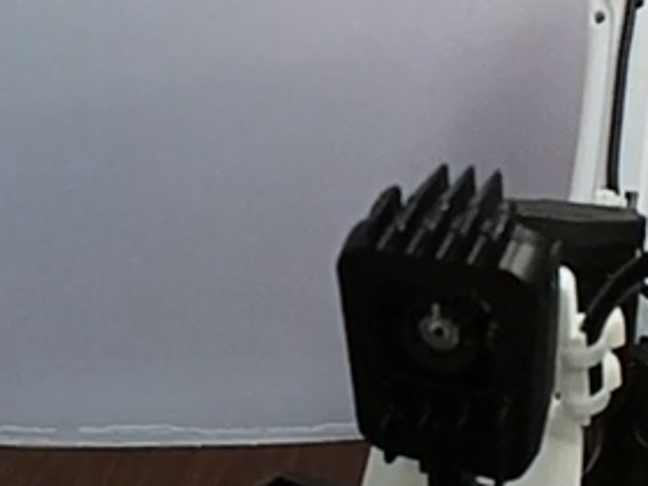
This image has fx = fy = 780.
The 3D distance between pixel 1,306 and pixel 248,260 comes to 27.1 cm.
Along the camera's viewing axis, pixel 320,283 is 67.3 cm out.
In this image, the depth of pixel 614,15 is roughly 30.1 cm.
